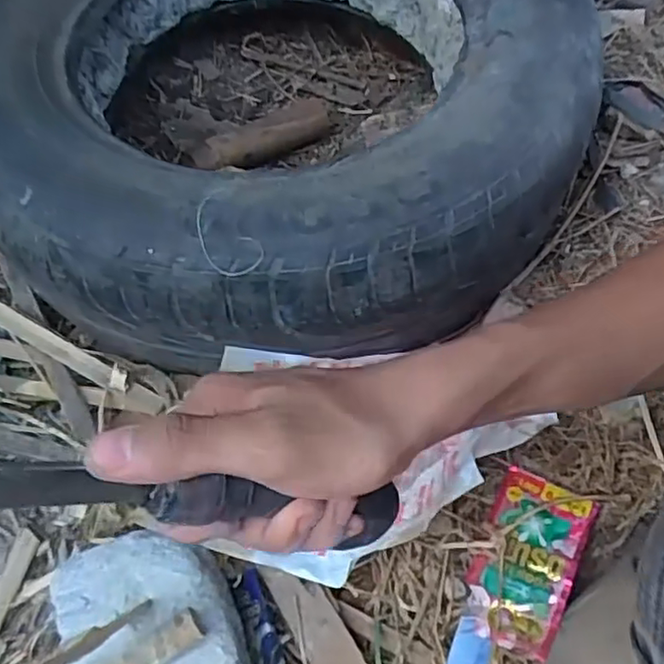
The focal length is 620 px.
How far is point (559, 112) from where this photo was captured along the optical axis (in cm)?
46.3

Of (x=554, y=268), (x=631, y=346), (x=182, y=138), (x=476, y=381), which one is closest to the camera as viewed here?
(x=476, y=381)

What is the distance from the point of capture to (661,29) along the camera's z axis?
76.2cm

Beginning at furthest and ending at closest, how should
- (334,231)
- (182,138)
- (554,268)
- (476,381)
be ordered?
1. (182,138)
2. (554,268)
3. (334,231)
4. (476,381)

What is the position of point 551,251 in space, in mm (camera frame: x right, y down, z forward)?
(220, -81, 612)

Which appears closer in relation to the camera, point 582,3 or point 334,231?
point 334,231

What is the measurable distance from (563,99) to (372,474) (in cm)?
36.9

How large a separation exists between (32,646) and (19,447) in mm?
162

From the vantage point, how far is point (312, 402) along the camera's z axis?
0.237 metres

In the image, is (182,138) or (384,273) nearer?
(384,273)

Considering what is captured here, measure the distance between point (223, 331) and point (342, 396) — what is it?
23.5 centimetres

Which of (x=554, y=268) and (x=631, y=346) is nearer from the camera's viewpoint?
(x=631, y=346)

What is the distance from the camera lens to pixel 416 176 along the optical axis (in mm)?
447

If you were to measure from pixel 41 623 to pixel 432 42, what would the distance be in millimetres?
626

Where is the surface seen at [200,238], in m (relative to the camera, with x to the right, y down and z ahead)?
(-0.089, -0.065, 0.425)

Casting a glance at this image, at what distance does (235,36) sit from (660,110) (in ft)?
1.787

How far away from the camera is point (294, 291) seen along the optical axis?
43.4 cm

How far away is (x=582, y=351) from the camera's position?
276 mm

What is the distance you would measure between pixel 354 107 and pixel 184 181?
0.409 metres

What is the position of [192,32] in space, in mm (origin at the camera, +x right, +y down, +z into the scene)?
(-181, -390, 788)

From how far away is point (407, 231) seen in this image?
0.428 m

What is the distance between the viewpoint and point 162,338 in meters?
0.489

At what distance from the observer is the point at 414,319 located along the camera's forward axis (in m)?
0.494
